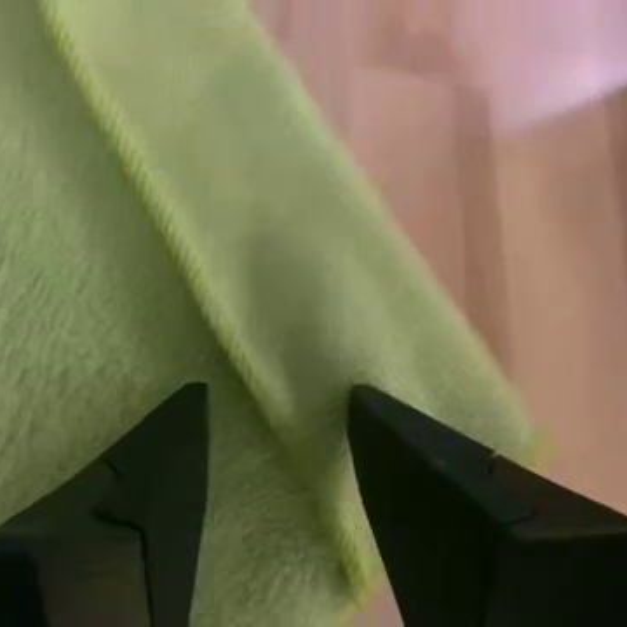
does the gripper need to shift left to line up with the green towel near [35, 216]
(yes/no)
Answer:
yes
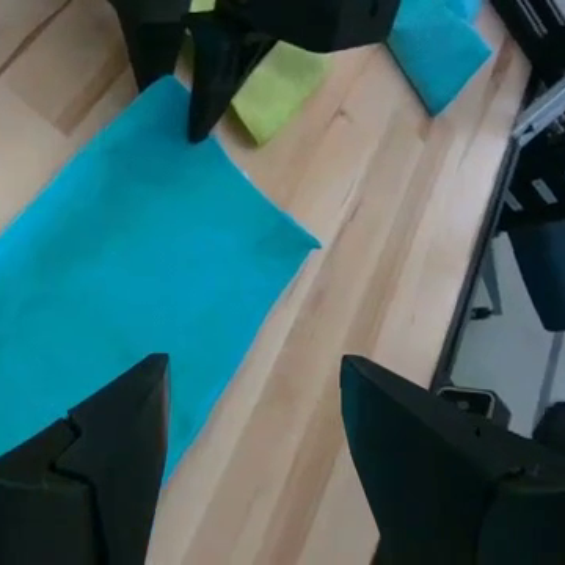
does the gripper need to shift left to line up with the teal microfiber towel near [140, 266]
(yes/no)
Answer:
yes
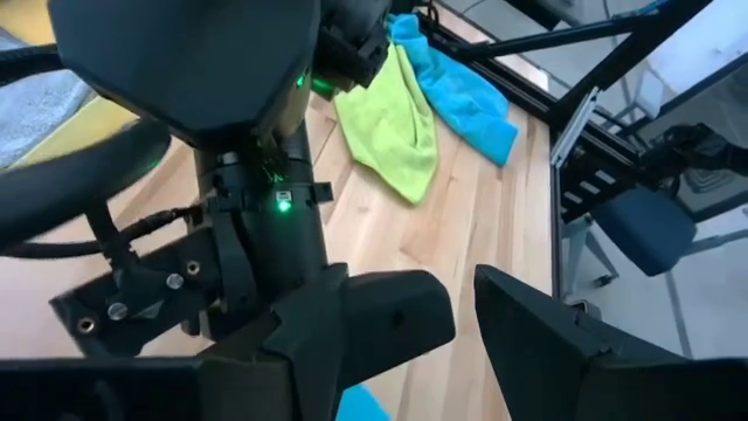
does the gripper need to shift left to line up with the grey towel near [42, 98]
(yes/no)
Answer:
yes
